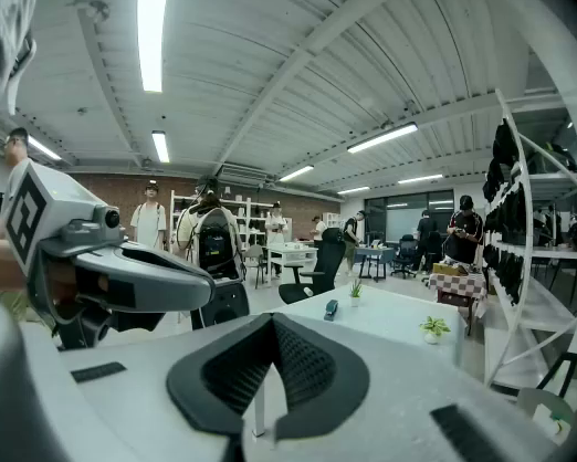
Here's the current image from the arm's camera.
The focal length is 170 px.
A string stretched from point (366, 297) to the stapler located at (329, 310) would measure 0.3 meters.
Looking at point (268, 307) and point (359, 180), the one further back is point (359, 180).
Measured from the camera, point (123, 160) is 2.9 meters away.
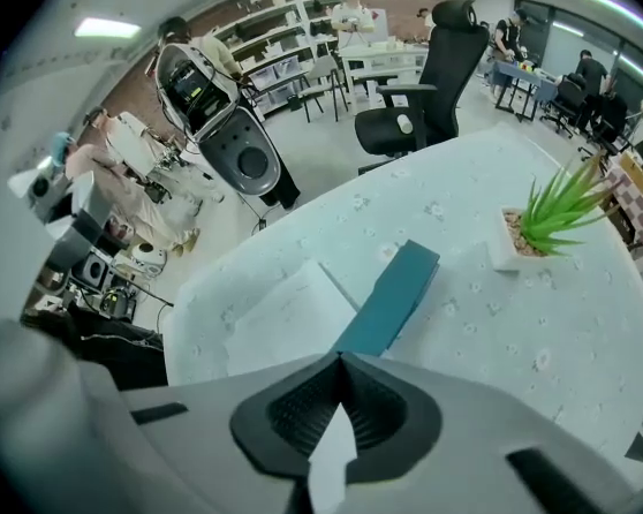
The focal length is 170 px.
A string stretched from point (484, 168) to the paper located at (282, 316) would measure 0.3 meters.
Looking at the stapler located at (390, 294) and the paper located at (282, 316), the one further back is the paper.
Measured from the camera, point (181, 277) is 1.5 meters away.
